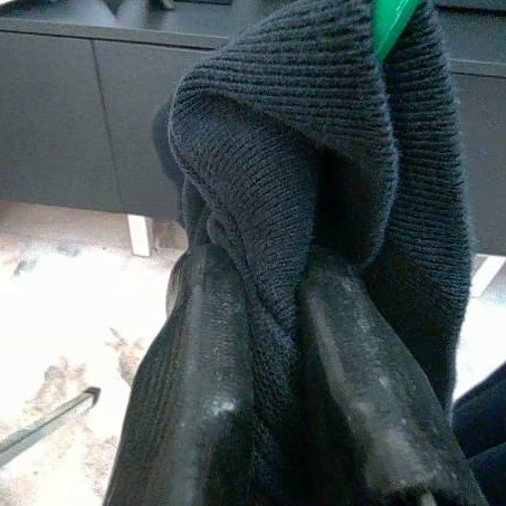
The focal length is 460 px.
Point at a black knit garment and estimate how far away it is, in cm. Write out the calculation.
Location: (308, 142)
Endpoints: (232, 258), (463, 207)
Apparent size = √((463 - 232)² + (258 - 207)²) = 237 px
Actual size ≈ 3.8 cm
Depth = focal length × actual size / apparent size = 460 × 3.8 / 237 = 7.4 cm
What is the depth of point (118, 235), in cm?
103.0
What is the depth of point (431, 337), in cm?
8.5
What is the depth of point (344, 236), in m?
0.084
